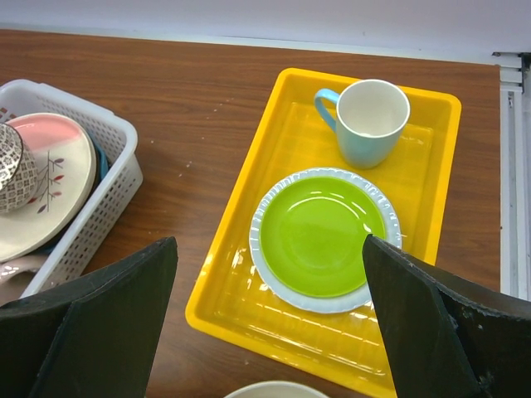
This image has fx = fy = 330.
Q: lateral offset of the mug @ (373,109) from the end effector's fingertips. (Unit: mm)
Right by 129 mm.
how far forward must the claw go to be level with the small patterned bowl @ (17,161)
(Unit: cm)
~16.9 cm.
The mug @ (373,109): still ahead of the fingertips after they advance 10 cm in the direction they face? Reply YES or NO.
YES.
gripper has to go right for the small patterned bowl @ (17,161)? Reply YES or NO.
NO.
